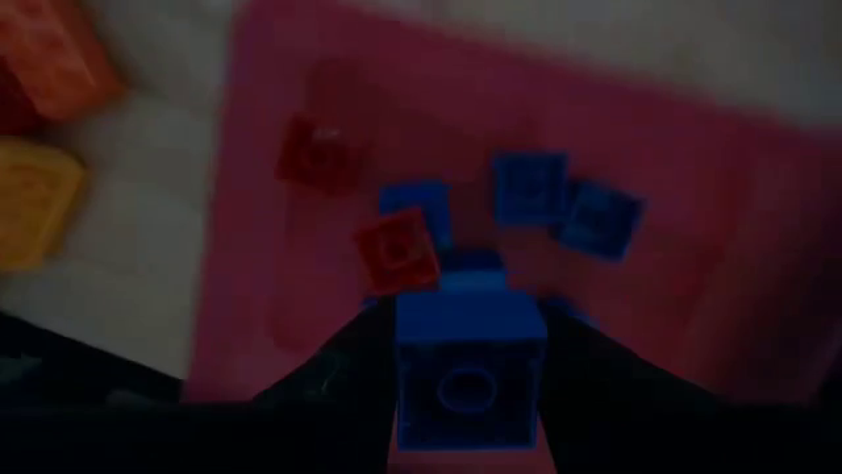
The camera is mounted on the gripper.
Which of the two gets the larger horizontal pixel coordinate, the yellow block located at 42,173 or the small blue block located at 597,229?
Answer: the small blue block
If the yellow block located at 42,173 and the small blue block located at 597,229 are sorted by x with reverse=False, which ends up last, the yellow block located at 42,173 or the small blue block located at 597,229?
Answer: the small blue block
